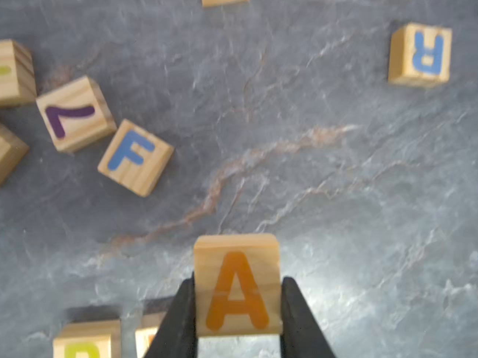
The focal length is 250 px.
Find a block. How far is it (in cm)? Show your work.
Position in the image: (237, 261)
Opposite edges: (195, 286), (280, 283)
Span in the image = sqrt((280 - 195)^2 + (286 - 283)^2) = 85 px
Physical span: about 2.9 cm
Distance from the camera = focal length * physical span / span in the image = 250 * 2.9 / 85 = 8.5 cm
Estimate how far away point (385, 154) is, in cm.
16.1
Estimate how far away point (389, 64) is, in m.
0.163
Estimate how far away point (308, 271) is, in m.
0.155
